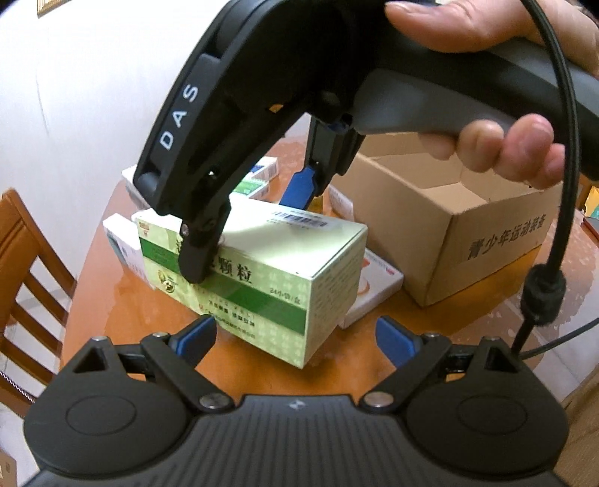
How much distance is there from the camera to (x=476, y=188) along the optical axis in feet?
1.41

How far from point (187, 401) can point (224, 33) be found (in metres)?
0.10

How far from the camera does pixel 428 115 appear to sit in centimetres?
8.5

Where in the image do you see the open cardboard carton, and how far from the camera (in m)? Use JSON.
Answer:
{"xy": [483, 232], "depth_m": 0.204}

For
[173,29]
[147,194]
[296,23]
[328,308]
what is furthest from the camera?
[173,29]

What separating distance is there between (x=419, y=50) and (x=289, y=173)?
0.44 m

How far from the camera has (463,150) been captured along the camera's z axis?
8.8cm

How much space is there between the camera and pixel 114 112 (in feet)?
2.90

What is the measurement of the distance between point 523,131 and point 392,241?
18.6 centimetres

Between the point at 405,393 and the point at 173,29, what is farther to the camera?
the point at 173,29

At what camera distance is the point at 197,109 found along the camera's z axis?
0.220ft

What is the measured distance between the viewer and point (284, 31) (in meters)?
0.06

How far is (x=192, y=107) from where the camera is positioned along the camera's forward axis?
68 mm

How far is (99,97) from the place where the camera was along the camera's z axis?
81.5 cm

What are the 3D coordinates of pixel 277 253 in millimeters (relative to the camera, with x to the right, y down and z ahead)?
(-10, 0, 128)

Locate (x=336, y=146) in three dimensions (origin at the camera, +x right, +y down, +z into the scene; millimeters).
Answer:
(23, -62, 155)

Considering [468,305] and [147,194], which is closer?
[147,194]

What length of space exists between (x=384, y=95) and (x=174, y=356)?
11.7cm
